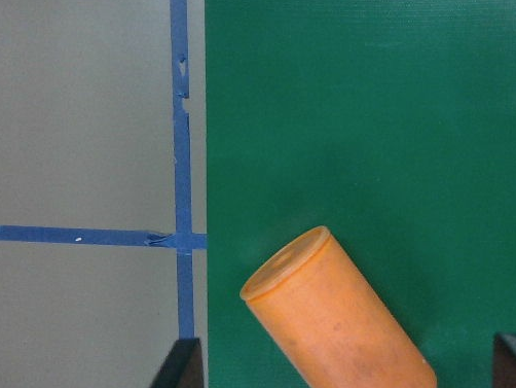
**Question:** What planar move lines the claw up with the orange cylinder at (310, 297), no forward motion? Answer in a sentence.
**Answer:** To face the orange cylinder at (310, 297) head-on, the hand should translate 1 cm to the left and 1 cm up.

**Question:** Is the orange cylinder at (310, 297) still farther away than 0.9 cm along the line the tool tip is pointing?
**Answer:** Yes

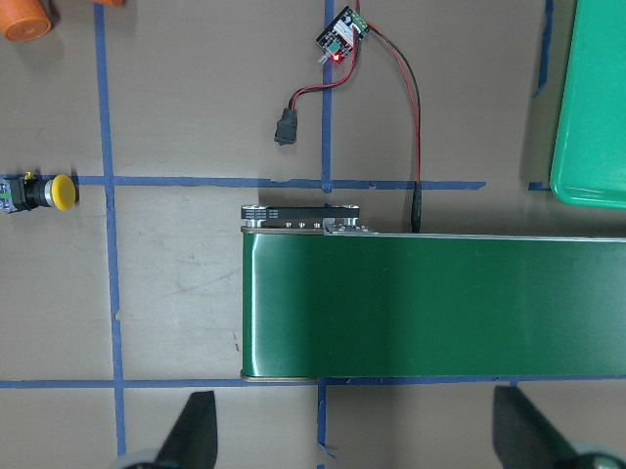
**Question:** What planar move lines the claw up with the yellow button at (64, 190), no forward motion? Answer in a sentence.
**Answer:** To face the yellow button at (64, 190) head-on, the hand should translate 28 cm to the left and 7 cm up.

**Question:** Is the yellow button at (64, 190) still farther away than 10 cm along the line the tool tip is pointing?
**Answer:** Yes

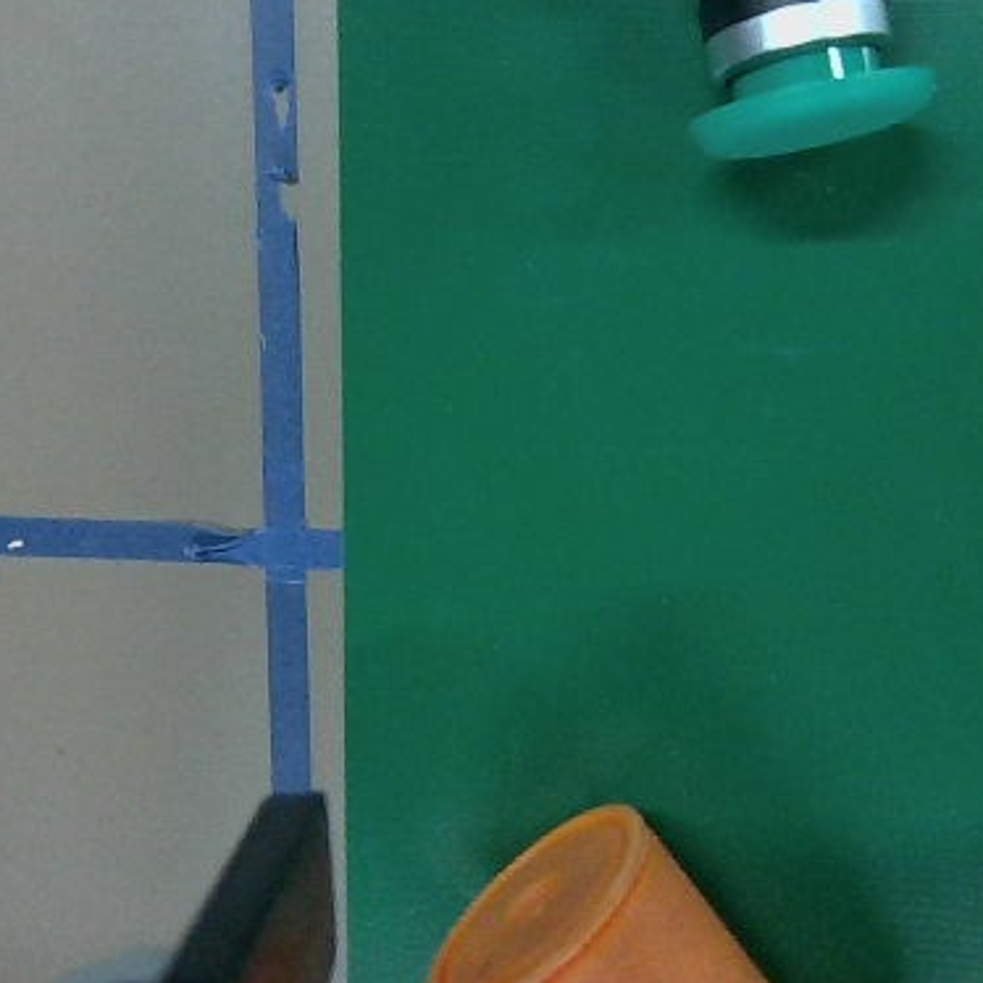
**Question:** What planar move lines the claw up with the orange cylinder at (595, 921), no forward motion? Answer in a sentence.
**Answer:** To face the orange cylinder at (595, 921) head-on, the hand should translate 1 cm to the left and 3 cm down.

**Question:** Is the orange cylinder at (595, 921) still farther away than 1.9 cm along the line the tool tip is pointing?
**Answer:** Yes

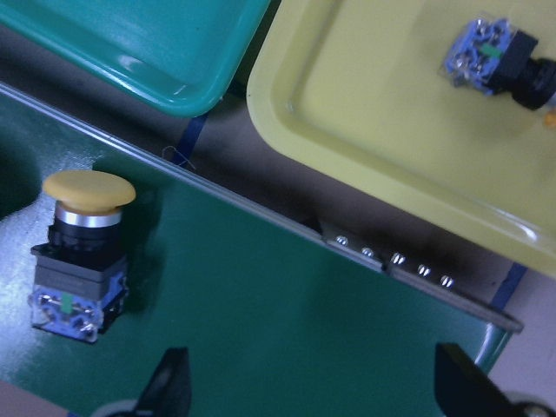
**Question:** What planar move lines the claw up with the yellow button at (88, 191), no forward motion? Answer in a sentence.
**Answer:** To face the yellow button at (88, 191) head-on, the hand should translate 10 cm to the left and 6 cm up.

**Question:** Is the yellow button at (88, 191) still farther away than 1.1 cm along the line the tool tip is pointing?
**Answer:** Yes

